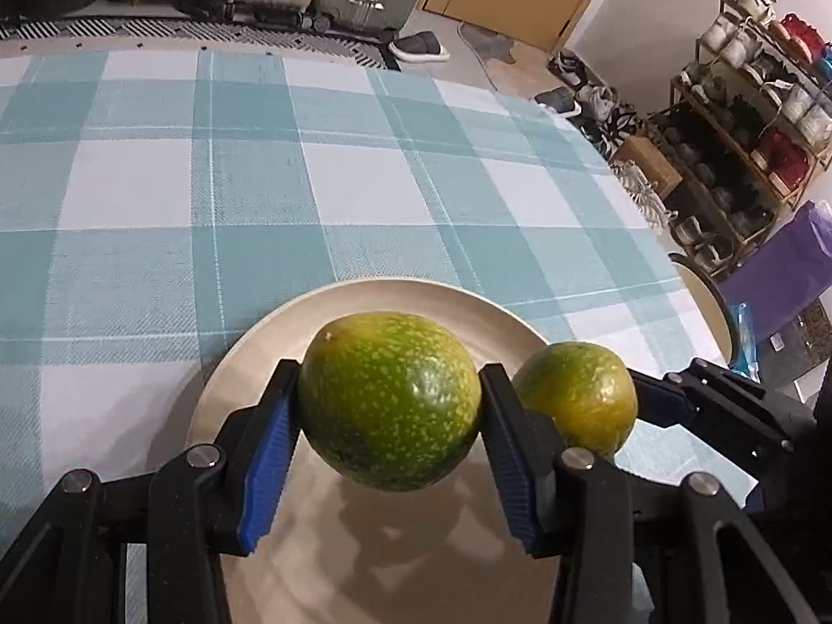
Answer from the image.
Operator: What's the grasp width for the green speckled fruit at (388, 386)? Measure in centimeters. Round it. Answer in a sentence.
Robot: The estimated width of the green speckled fruit at (388, 386) is 5 centimeters.
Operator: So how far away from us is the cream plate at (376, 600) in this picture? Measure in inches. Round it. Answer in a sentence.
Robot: From where the picture was taken, the cream plate at (376, 600) is about 5 inches away.
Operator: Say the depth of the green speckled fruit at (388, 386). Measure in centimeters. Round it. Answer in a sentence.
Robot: From the viewpoint of this photo, the green speckled fruit at (388, 386) is 10 centimeters away.
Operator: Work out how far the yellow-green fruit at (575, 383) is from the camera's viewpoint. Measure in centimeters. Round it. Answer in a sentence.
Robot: The depth of the yellow-green fruit at (575, 383) is 13 centimeters.
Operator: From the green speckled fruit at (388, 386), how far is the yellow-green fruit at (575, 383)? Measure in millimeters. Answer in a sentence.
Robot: From the green speckled fruit at (388, 386) to the yellow-green fruit at (575, 383) it is 68 millimeters.
